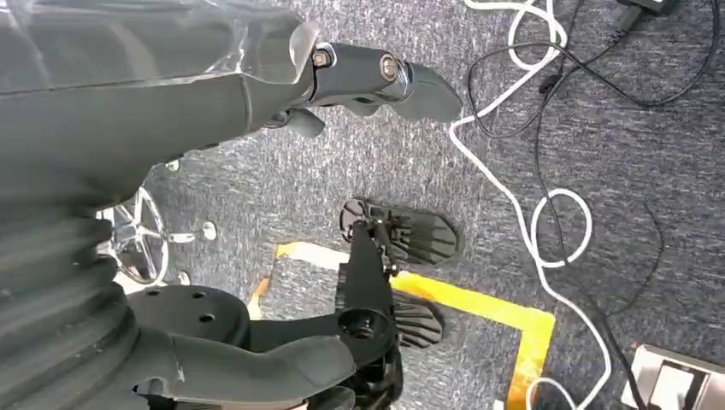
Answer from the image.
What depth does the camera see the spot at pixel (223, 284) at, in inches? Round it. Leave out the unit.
41
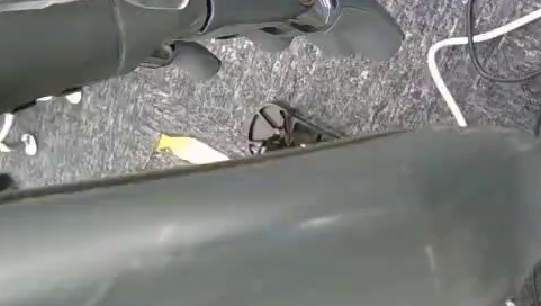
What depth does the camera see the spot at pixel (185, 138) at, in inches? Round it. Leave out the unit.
35
